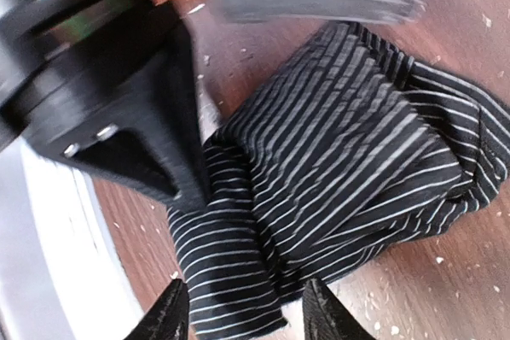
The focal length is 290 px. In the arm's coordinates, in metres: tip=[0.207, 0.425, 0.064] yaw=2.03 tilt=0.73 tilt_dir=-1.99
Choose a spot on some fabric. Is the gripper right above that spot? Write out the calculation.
Fabric: pixel (365, 148)
Where the gripper would land: (279, 269)
Gap right in the picture ~ 0.038 m
Gap up in the picture ~ 0.052 m
Picture right, in the arm's axes = (cos(yaw), sin(yaw)) = (cos(2.03), sin(2.03)) = (-0.443, 0.896)
Picture up, in the arm's axes = (-sin(yaw), cos(yaw)) = (-0.896, -0.443)
Move = gap right * picture right + gap up * picture up = 0.038 * (-0.443, 0.896) + 0.052 * (-0.896, -0.443) = (-0.063, 0.011) m
Goal = tip + move = (0.207, 0.425) + (-0.063, 0.011) = (0.144, 0.436) m
Length of the move = sqrt((-0.063)**2 + 0.011**2) = 0.064 m
Lined up (within 0.02 m)? 0.064 >= 0.02, so no
